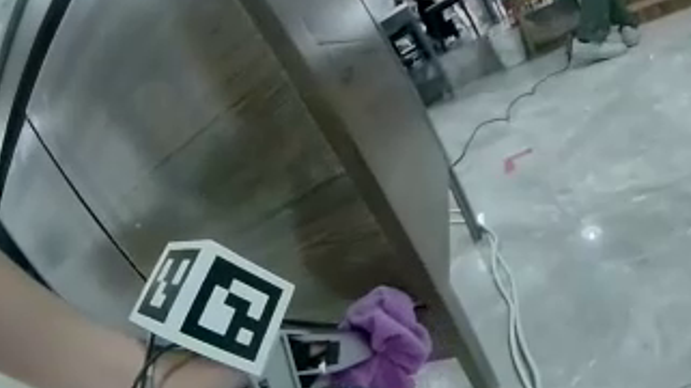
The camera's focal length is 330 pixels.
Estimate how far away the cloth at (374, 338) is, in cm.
30.5
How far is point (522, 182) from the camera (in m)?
0.80
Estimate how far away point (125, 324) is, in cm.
54.7
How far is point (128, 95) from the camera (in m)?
0.28
